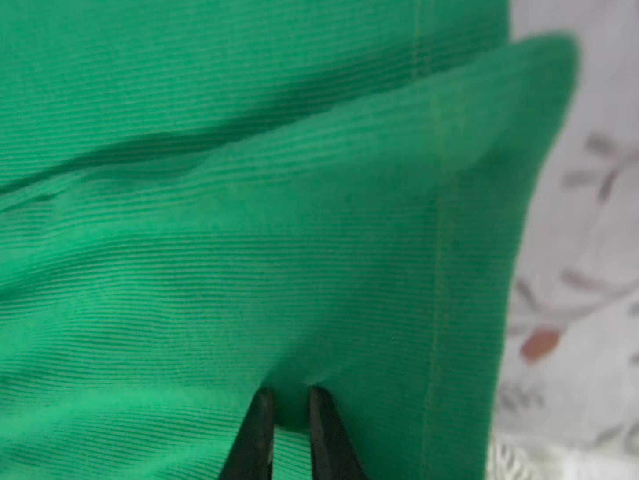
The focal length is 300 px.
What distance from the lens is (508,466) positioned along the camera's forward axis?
97 millimetres

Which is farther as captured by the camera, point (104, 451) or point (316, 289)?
point (104, 451)

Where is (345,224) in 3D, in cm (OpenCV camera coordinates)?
(0.7, -0.4, 8.6)

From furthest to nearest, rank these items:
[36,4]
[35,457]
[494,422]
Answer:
[35,457] > [494,422] > [36,4]

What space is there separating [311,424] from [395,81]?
3.33 inches

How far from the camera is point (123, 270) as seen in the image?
89 millimetres

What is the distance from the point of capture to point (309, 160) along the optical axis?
0.245 ft

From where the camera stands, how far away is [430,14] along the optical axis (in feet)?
0.231

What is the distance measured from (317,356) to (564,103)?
0.285 feet

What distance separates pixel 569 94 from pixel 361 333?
7.4 centimetres

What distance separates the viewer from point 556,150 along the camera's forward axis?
7.4cm

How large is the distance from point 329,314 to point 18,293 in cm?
10.9

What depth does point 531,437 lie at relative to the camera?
93 millimetres

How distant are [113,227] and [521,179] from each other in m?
0.112

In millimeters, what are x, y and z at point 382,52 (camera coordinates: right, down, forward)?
(15, -42, 72)

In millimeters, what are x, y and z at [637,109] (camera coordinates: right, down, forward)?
(68, -26, 70)

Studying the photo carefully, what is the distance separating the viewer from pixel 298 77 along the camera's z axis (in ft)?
0.243

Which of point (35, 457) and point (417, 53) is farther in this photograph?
point (35, 457)

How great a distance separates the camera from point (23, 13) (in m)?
0.074

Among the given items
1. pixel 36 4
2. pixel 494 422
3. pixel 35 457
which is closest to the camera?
pixel 36 4

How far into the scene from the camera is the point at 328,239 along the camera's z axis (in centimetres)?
8.7

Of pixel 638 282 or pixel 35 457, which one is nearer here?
pixel 638 282

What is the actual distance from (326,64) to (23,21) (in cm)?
8.6
